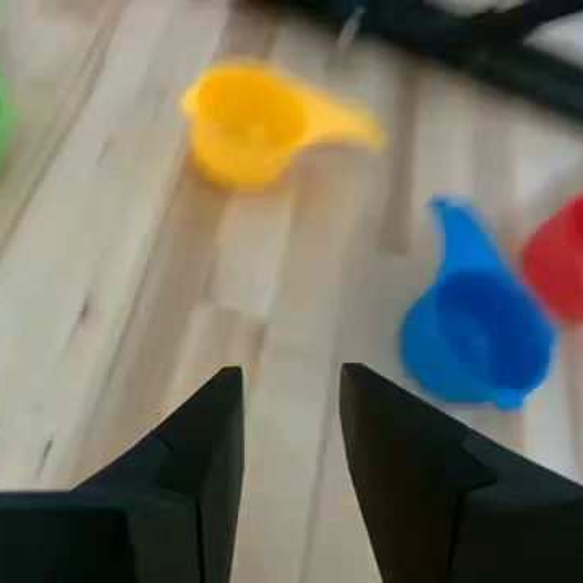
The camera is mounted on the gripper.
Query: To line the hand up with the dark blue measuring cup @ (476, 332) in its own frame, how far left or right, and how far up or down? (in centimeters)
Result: right by 13.9 and down by 8.0
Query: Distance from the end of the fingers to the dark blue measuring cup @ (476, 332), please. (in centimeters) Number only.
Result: 26.5
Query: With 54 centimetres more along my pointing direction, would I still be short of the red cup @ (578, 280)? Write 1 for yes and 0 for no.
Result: 0
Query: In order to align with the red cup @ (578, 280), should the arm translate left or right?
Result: right
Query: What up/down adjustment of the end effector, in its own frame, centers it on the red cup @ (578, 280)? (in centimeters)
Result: down by 5.2
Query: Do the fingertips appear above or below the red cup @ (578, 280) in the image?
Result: below
